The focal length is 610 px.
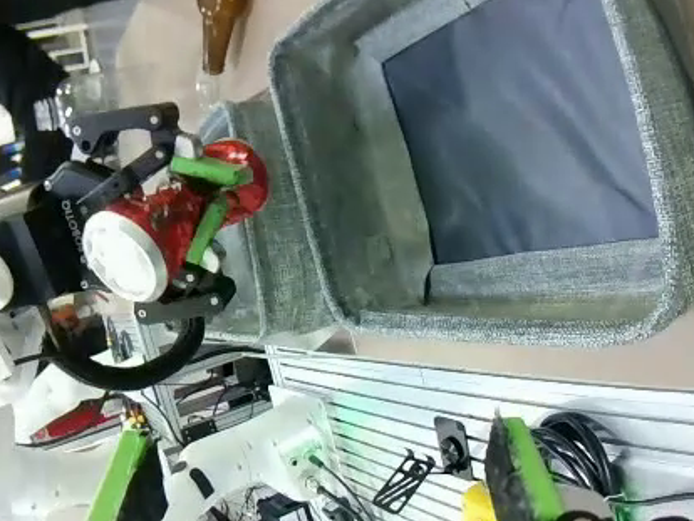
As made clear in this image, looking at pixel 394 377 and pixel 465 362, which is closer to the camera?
pixel 465 362

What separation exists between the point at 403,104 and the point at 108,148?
22.1cm

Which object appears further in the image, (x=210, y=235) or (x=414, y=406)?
(x=414, y=406)

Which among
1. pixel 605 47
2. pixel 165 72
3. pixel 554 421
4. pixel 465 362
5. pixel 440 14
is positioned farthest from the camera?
pixel 165 72

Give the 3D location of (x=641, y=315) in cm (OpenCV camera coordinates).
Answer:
(15.4, 2.8, 29.3)

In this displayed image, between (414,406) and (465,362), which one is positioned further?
(414,406)

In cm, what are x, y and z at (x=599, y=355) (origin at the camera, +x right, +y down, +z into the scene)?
(16.0, 5.9, 35.9)

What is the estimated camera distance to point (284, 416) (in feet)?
3.457

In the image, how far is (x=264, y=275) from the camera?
502mm

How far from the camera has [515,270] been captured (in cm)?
39.1

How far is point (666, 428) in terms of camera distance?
0.470m

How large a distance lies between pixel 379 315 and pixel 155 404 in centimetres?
211.2

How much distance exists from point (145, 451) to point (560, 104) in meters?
0.295

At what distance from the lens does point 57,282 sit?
324 millimetres

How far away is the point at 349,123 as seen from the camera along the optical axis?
0.475m

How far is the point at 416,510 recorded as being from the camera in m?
0.865

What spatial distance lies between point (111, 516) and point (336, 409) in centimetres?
93.6

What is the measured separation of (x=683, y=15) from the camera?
24.9 centimetres

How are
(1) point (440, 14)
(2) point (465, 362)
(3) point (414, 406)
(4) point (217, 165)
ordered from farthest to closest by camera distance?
(3) point (414, 406)
(2) point (465, 362)
(1) point (440, 14)
(4) point (217, 165)

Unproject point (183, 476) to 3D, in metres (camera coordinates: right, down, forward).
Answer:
(-0.274, 0.366, 0.959)

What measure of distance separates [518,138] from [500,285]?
0.103m

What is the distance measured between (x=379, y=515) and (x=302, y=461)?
0.167m

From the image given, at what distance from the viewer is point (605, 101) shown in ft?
0.991
